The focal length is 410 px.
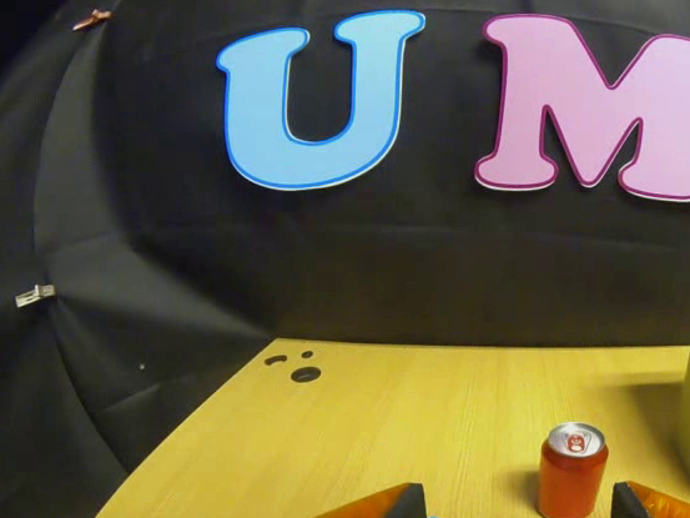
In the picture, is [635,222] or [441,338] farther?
[441,338]

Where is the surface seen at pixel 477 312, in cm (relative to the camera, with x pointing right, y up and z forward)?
(22.2, -10.3, 64.1)

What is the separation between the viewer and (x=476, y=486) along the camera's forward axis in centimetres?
35.3

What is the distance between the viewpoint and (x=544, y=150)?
1.643 ft

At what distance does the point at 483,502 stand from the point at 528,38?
67.7 cm

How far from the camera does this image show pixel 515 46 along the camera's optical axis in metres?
0.466

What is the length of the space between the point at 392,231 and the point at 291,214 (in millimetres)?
177

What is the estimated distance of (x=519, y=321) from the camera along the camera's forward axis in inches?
24.40

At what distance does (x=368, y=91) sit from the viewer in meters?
0.559

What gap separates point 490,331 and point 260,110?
0.584 meters

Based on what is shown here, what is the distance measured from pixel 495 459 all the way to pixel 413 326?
33.6 cm

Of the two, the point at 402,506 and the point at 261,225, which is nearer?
the point at 402,506

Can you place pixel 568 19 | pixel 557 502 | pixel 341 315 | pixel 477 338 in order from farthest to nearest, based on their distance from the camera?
pixel 341 315 → pixel 477 338 → pixel 568 19 → pixel 557 502

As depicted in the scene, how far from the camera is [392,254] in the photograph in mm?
646

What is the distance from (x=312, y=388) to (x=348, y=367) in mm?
88

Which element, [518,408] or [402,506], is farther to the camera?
[518,408]

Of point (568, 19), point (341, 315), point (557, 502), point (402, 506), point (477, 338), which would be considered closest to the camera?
point (402, 506)

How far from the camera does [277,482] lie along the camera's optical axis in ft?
1.358

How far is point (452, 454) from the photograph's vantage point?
41.4 cm

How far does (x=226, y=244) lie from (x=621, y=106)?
69.5 centimetres

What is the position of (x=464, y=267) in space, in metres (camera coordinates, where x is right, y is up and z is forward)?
(0.190, -0.015, 0.616)

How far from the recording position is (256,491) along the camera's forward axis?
40.2 centimetres

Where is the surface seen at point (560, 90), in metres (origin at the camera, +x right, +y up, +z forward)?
(0.269, 0.285, 0.462)
